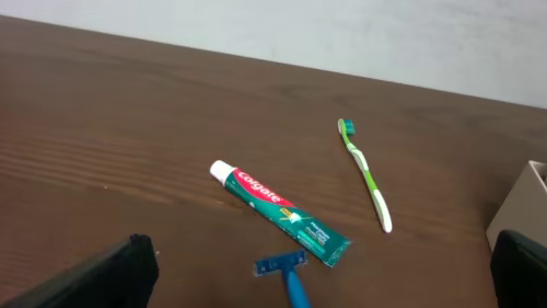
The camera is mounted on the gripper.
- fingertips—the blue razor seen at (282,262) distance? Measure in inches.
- 8.0in
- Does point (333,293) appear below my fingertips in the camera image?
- yes
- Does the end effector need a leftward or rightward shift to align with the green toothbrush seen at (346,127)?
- right
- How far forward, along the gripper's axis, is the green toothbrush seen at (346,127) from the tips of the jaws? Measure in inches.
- 13.1in
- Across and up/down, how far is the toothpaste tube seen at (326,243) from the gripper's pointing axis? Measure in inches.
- 0.3in right / 5.7in down
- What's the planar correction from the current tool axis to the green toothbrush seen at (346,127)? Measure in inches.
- 1.5in right / 5.1in down
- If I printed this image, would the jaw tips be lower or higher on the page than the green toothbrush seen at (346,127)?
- lower
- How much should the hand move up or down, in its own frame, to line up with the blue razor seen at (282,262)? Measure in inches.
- 5.9in down
